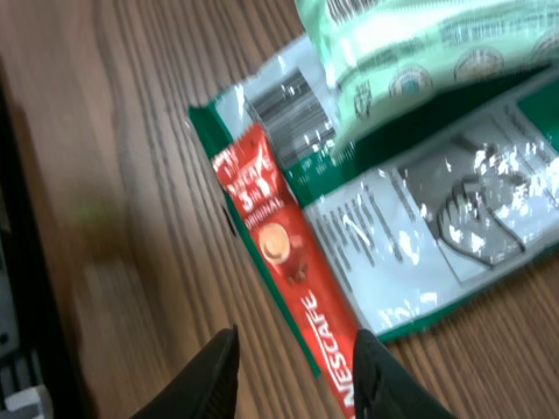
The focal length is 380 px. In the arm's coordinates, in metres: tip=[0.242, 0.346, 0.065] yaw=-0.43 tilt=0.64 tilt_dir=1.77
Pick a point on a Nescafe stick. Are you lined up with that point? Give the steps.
Nescafe stick: pixel (284, 253)
Going straight down, the gripper lands at: (358, 306)
Offset right in the picture ≈ -0.028 m
Offset up in the picture ≈ 0.021 m
Picture right, in the arm's axes = (cos(yaw), sin(yaw)) = (cos(-0.43), sin(-0.43)) = (0.909, -0.417)
Picture up, in the arm's axes = (-sin(yaw), cos(yaw)) = (0.417, 0.909)
Move = offset right × picture right + offset up × picture up = -0.028 × (0.909, -0.417) + 0.021 × (0.417, 0.909) = (-0.017, 0.031) m
Goal = tip + move = (0.242, 0.346) + (-0.017, 0.031) = (0.225, 0.377) m
Length of the move = √((-0.017)² + 0.031²) = 0.035 m
Lined up (within 0.02 m)? 0.035 ≥ 0.02, so no
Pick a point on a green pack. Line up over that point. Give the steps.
Green pack: pixel (457, 227)
Going straight down, the gripper lands at: (358, 306)
Offset right in the picture ≈ 0.037 m
Offset up in the picture ≈ 0.031 m
Picture right, in the arm's axes = (cos(yaw), sin(yaw)) = (cos(-0.43), sin(-0.43)) = (0.909, -0.417)
Picture up, in the arm's axes = (-sin(yaw), cos(yaw)) = (0.417, 0.909)
Move = offset right × picture right + offset up × picture up = 0.037 × (0.909, -0.417) + 0.031 × (0.417, 0.909) = (0.047, 0.013) m
Goal = tip + move = (0.242, 0.346) + (0.047, 0.013) = (0.289, 0.359) m
Length of the move = √(0.047² + 0.013²) = 0.049 m
Lined up before moving (within 0.02 m)? 0.049 ≥ 0.02, so no
